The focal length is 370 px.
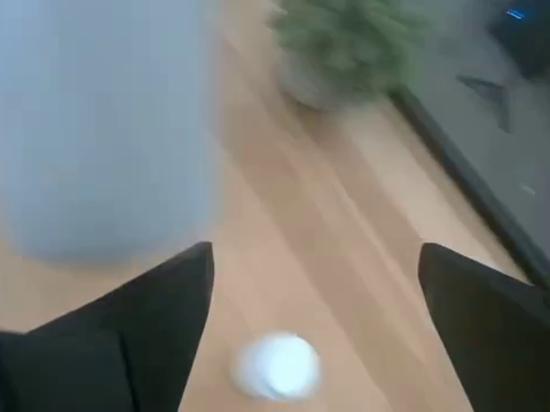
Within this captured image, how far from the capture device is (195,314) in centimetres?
9.2

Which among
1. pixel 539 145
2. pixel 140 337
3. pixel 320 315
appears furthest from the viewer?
pixel 539 145

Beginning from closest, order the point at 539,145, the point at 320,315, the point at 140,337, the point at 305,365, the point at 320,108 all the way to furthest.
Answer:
the point at 140,337, the point at 305,365, the point at 320,315, the point at 320,108, the point at 539,145

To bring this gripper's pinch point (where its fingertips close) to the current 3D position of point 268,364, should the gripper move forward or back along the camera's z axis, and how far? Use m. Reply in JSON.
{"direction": "forward", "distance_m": 0.122}

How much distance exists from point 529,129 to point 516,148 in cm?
25.0

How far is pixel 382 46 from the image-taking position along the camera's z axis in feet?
1.042

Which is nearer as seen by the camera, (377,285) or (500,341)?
(500,341)

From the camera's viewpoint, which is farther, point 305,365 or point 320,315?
point 320,315

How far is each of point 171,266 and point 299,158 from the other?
1.042ft

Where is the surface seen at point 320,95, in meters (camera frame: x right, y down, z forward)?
(0.045, -0.111, 0.368)

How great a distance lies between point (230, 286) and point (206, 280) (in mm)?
227

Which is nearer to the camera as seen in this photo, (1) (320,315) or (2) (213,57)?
(1) (320,315)

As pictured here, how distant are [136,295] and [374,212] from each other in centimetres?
36.2

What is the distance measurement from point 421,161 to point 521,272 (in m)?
0.178

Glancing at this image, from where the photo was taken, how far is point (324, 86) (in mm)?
352

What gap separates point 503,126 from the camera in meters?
2.051

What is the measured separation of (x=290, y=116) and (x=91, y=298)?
261mm

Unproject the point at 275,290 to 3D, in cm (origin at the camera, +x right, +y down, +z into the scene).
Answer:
(0.1, 7.6, 33.4)

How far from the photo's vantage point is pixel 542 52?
7.043 feet

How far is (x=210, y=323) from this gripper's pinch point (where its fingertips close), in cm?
22.0

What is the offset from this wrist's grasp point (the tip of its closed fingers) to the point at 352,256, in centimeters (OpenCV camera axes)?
(6.7, 3.4, 26.7)

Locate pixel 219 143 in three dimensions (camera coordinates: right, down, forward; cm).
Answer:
(-5.4, -6.0, 35.8)

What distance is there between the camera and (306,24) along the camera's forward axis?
1.039 ft

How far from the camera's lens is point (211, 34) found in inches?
15.96

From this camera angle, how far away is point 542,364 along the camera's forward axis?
61mm

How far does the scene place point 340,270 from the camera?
36.5cm

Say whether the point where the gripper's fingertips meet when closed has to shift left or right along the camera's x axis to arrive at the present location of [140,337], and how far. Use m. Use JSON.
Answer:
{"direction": "left", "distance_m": 0.035}
